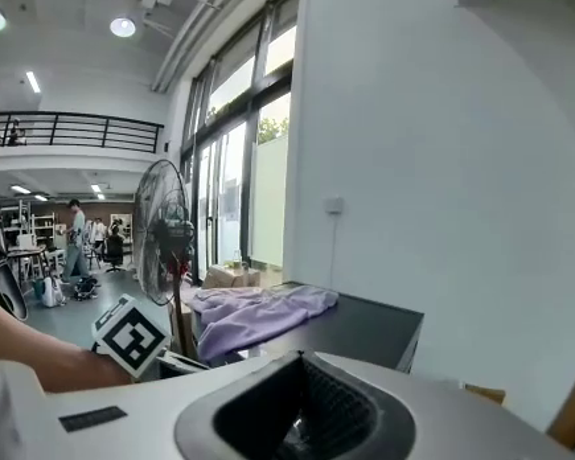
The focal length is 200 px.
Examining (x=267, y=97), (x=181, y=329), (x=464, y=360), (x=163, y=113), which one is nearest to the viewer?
(x=464, y=360)

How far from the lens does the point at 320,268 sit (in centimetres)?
113.3

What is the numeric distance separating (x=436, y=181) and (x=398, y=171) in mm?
180

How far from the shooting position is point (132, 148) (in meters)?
4.003

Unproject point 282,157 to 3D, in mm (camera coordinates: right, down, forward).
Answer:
(-56, -681, 1853)

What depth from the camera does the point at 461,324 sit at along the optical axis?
0.595m

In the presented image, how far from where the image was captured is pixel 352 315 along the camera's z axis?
1.750ft

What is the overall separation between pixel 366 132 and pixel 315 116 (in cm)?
39.0

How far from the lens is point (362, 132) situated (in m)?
0.951

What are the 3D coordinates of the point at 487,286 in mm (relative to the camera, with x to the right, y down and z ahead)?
(774, 201, 537)

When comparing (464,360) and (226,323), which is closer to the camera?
(226,323)

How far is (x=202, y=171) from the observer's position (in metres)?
3.110

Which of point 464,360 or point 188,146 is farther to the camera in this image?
point 188,146

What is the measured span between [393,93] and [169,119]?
4.786 m

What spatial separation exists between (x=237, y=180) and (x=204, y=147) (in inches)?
48.72

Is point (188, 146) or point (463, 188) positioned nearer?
point (463, 188)

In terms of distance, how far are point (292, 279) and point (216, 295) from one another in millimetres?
725

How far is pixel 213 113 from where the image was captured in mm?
2728

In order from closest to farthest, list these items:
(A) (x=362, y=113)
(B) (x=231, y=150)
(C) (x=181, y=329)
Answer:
(A) (x=362, y=113) < (C) (x=181, y=329) < (B) (x=231, y=150)

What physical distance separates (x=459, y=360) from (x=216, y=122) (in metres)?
3.436

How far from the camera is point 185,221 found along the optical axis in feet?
3.487

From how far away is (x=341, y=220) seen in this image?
3.410 feet

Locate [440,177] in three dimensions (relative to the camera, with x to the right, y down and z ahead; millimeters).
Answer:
(630, -234, 688)
